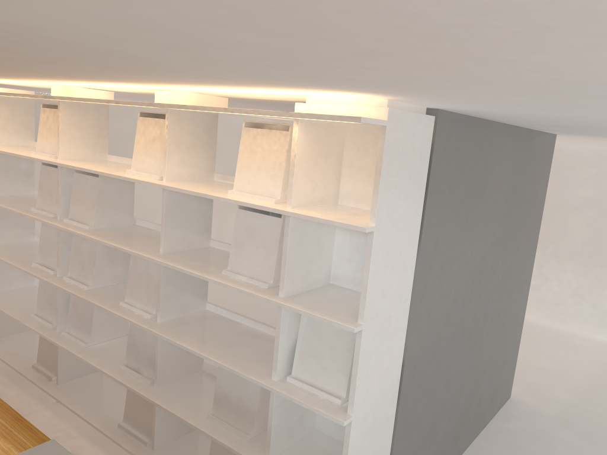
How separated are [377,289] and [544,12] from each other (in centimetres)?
136

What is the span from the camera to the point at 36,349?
138 inches

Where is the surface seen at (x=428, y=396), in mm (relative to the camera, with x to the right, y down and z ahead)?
(555, 752, 2336)

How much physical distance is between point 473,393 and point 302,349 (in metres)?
1.40

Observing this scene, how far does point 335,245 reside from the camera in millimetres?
2128

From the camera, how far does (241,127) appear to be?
695 centimetres

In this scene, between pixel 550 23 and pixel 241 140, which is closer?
pixel 550 23

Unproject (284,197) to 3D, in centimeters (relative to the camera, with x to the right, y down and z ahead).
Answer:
(-7, -11, 198)

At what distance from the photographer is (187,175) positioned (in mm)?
2405

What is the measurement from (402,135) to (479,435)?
89.1 inches

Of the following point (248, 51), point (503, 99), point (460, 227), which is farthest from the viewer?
point (460, 227)

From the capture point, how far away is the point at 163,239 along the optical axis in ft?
7.76

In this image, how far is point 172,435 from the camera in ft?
8.64

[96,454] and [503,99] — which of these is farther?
[96,454]

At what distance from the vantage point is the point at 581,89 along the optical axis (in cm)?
96

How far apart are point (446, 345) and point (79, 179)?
81.4 inches

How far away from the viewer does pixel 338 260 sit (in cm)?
213

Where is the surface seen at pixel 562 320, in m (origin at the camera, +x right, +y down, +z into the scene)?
(2.57, 0.93, 5.22)

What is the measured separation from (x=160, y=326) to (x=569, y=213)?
4248mm

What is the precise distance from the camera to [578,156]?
500cm

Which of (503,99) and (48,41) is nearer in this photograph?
(48,41)

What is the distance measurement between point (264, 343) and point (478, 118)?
1.33 meters

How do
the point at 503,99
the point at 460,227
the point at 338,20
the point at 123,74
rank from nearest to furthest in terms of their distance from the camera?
the point at 338,20 < the point at 503,99 < the point at 123,74 < the point at 460,227
